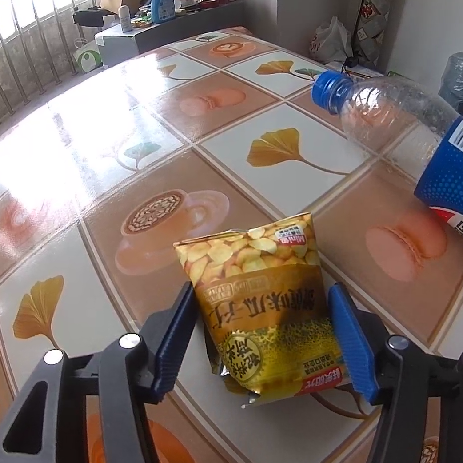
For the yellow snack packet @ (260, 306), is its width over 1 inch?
yes
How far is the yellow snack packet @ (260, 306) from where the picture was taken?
9.9 centimeters
